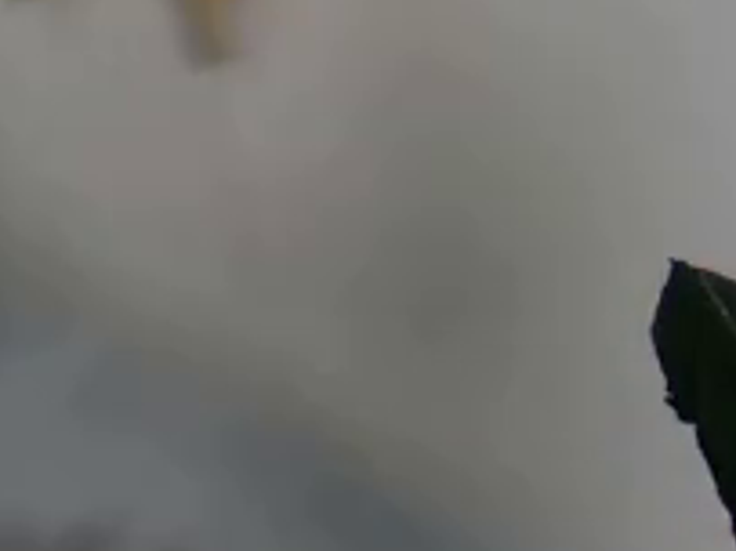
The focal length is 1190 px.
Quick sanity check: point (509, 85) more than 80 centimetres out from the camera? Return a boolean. false
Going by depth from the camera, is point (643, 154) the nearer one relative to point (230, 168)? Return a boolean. true
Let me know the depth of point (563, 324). 49.5 centimetres
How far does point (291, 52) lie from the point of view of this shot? 42.5 centimetres
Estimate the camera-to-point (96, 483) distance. 91.5 centimetres
